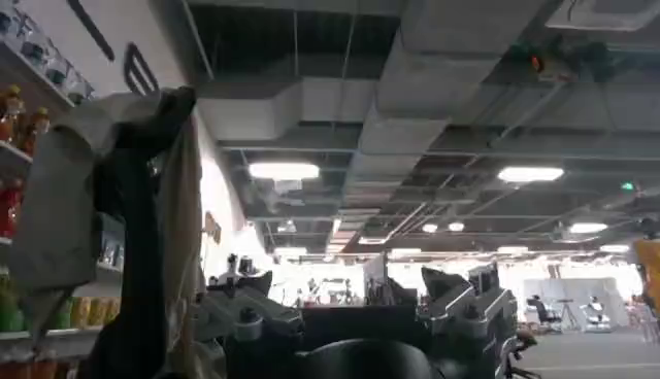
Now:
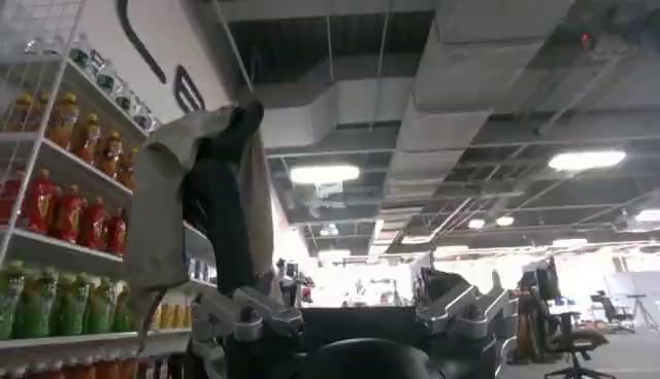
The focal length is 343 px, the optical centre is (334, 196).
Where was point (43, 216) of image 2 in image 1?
out of view
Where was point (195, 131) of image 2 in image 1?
[114, 115]
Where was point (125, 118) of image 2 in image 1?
[56, 95]
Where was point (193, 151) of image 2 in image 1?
[110, 138]
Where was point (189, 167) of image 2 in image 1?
[102, 154]
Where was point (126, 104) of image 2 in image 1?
[59, 79]
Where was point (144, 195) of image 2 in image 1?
[43, 181]
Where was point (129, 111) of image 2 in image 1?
[62, 87]
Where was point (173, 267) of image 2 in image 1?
[74, 266]
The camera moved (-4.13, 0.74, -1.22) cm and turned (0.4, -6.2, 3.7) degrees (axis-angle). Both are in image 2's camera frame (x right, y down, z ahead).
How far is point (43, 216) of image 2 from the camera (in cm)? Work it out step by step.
In image 1: out of view, so can't triangulate
Depth by eye ~ 76.7 cm
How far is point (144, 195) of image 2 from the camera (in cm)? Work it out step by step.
In image 1: (43, 181)
Lens distortion: small
Corrected for the turn = (43, 181) rotated by (-0.4, 6.2, -3.7) degrees = (101, 201)
Parallax in x = 101 - 144 = -43 px
Pixels from centre = 101 - 334 = -233 px
Depth = (focal length * move right - pixels from centre * move ahead) / parallax = (343 * (-4.13) - (-233) * (-1.22)) / (-43) = (-1416.59 - 284.26) / (-43) = -1700.85 / (-43) = 39.6 cm
